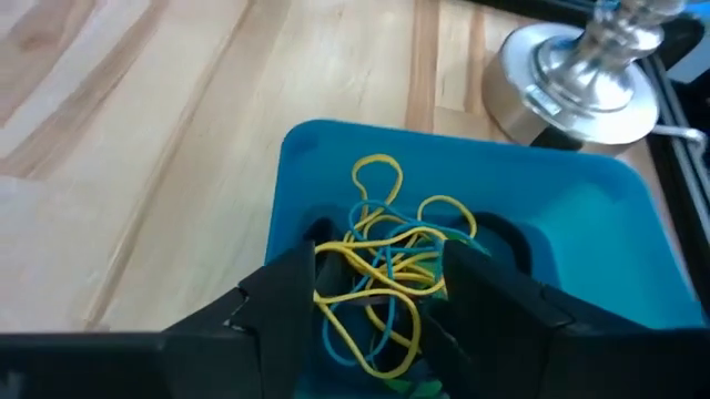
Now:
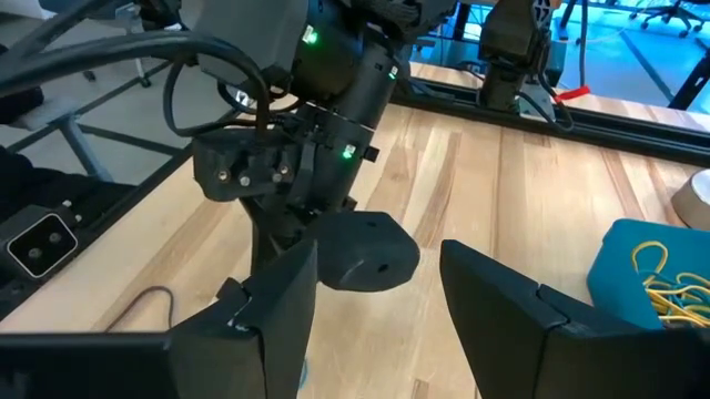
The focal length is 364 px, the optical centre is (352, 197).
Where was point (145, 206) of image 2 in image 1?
out of view
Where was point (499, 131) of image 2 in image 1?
out of view
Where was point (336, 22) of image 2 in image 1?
out of view
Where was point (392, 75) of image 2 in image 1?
out of view
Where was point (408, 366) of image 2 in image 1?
out of view
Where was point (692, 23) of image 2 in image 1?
out of view
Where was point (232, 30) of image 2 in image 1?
out of view
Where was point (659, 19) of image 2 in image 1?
out of view
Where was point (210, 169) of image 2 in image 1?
moved
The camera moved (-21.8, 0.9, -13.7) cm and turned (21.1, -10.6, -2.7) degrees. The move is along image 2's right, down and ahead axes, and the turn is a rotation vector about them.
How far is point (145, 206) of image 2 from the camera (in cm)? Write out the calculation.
In image 1: out of view, so can't triangulate
Depth by eye ≈ 38.2 cm
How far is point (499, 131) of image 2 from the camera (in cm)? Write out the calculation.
In image 1: out of view, so can't triangulate
Depth by eye ≈ 53.7 cm
